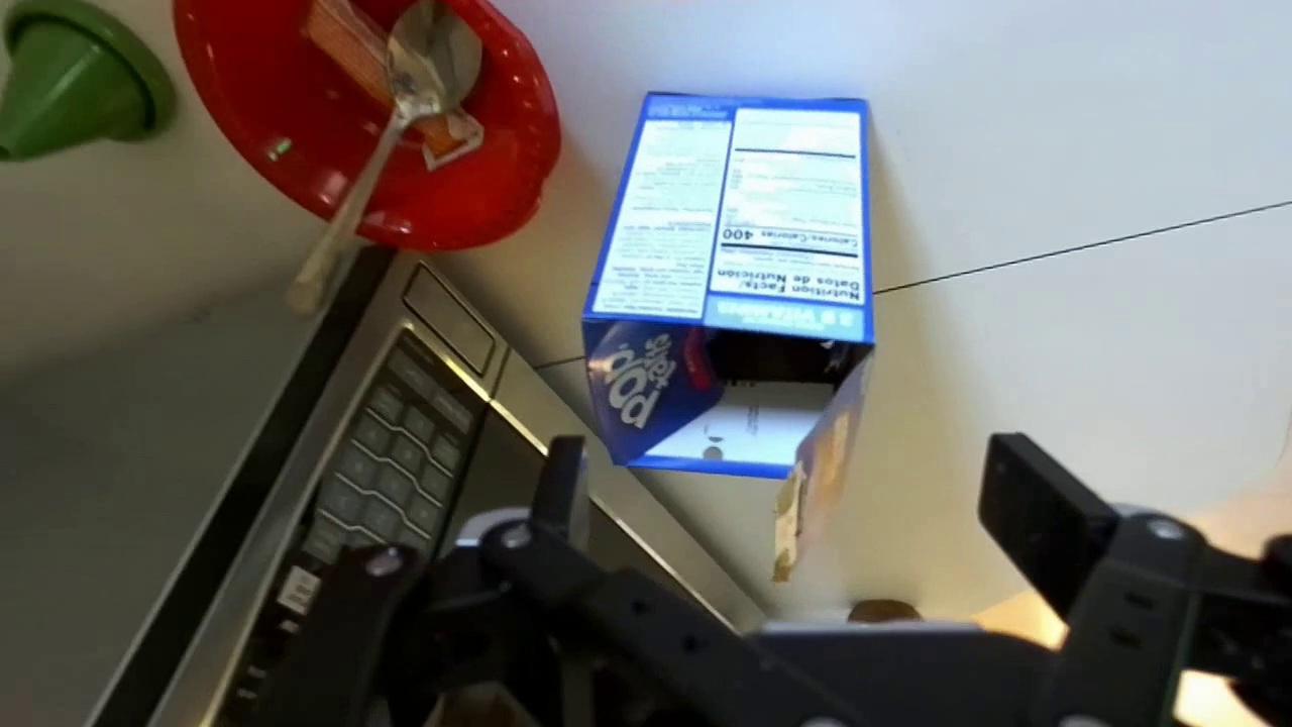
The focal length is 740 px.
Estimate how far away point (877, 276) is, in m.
0.383
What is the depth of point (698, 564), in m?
0.609
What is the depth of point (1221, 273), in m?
0.353
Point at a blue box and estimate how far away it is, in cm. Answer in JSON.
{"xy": [729, 314], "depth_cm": 24.0}
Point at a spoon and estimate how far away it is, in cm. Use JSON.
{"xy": [432, 46], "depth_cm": 30.9}
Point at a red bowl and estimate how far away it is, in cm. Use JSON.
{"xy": [276, 92], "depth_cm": 30.5}
